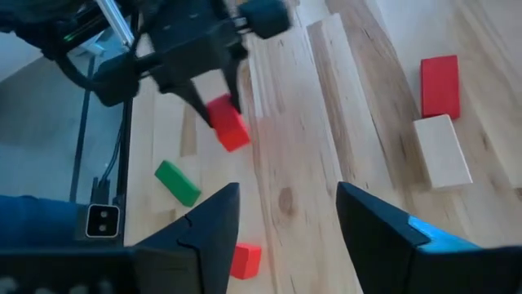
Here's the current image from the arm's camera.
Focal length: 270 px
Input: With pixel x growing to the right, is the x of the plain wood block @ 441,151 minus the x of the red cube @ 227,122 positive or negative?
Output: positive
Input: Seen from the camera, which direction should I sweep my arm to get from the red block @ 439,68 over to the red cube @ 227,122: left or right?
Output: left
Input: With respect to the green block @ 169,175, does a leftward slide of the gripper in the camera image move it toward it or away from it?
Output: toward it
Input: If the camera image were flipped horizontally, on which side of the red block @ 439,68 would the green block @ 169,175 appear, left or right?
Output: right
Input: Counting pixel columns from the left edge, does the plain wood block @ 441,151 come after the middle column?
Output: yes
